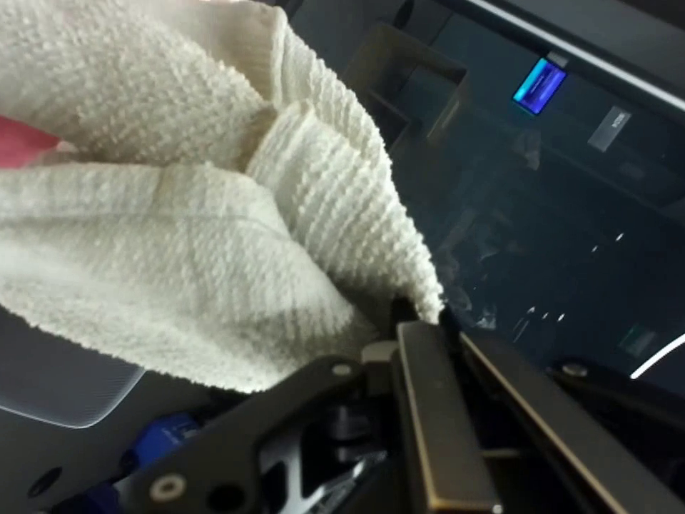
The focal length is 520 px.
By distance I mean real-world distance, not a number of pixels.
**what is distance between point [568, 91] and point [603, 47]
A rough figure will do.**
Somewhere around 0.4 m.

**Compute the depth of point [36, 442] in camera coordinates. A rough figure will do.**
3.0 m, roughly.

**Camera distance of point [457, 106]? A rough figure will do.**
Looks like 3.3 m.

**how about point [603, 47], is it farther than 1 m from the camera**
Yes.

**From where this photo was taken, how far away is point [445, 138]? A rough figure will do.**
Somewhere near 3.4 m.

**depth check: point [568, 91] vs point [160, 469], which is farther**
The more distant is point [568, 91].

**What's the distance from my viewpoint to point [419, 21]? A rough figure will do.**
That's 3.1 m.

